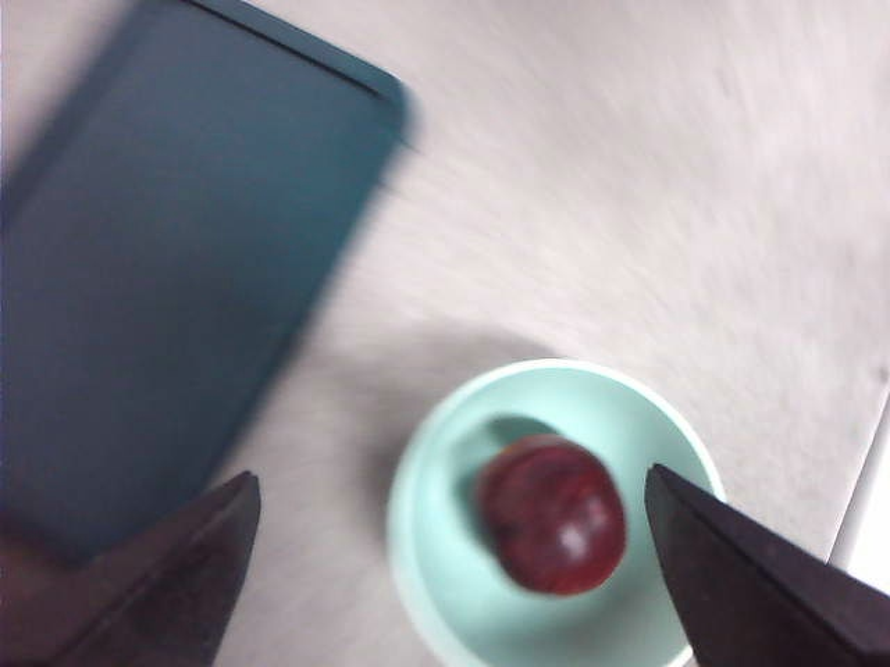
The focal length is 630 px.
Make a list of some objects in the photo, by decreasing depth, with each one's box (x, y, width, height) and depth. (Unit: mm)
dark teal tray: [0, 0, 405, 556], 293 mm
mint green bowl: [388, 360, 337, 307], 259 mm
dark red ball: [476, 434, 150, 162], 225 mm

